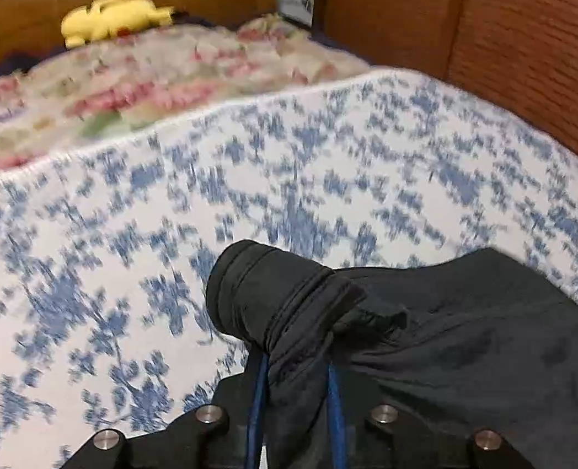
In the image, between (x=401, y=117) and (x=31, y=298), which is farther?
(x=401, y=117)

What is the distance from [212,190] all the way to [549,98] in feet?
2.287

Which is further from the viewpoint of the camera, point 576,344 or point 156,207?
point 156,207

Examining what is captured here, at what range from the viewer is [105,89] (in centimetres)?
65.1

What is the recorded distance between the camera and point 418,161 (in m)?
0.402

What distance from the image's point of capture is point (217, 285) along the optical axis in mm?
163

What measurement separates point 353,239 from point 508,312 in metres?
0.147

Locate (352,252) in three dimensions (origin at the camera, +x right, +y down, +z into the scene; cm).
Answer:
(5.4, 1.5, 28.7)

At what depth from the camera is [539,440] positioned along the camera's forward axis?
0.459ft

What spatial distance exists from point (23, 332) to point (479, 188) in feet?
1.599

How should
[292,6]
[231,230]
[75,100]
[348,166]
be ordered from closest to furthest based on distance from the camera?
[231,230]
[348,166]
[75,100]
[292,6]

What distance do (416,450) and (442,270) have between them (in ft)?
0.649

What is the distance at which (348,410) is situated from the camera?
80mm

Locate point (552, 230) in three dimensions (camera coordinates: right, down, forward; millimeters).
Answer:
(318, -13, 324)

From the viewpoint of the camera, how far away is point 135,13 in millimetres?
969

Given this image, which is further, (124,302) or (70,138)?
(70,138)

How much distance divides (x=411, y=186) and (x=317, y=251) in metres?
0.156

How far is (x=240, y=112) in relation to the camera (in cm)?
47.7

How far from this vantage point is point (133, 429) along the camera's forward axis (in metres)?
0.160

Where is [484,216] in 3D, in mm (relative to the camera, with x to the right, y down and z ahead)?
(217, -25, 335)

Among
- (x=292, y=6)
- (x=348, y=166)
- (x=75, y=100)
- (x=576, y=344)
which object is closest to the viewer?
(x=576, y=344)

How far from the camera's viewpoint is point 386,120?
1.546ft

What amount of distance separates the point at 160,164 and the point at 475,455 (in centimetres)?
39.6
